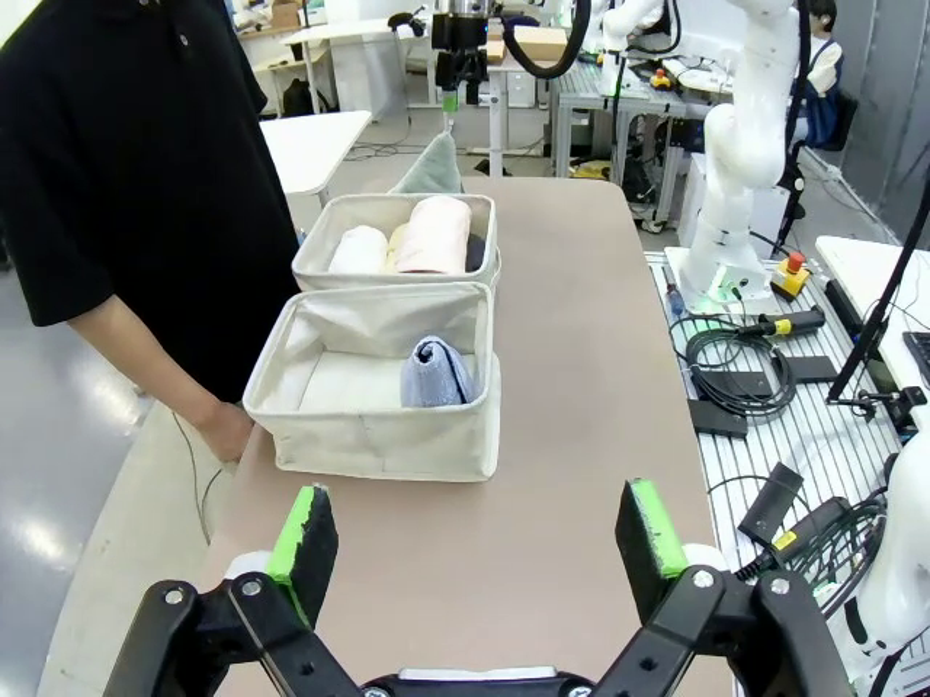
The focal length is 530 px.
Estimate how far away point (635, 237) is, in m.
0.975
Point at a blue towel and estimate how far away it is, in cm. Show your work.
Location: (438, 372)
Edge pixels: (441, 340), (441, 405)
Span in pixels = 405 - 340 = 65 px
Actual span ≈ 6.6 cm
Depth = focal length × actual span / span in pixels = 530 × 6.6 / 65 = 53.8 cm
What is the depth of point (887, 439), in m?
0.749
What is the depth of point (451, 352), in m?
0.565
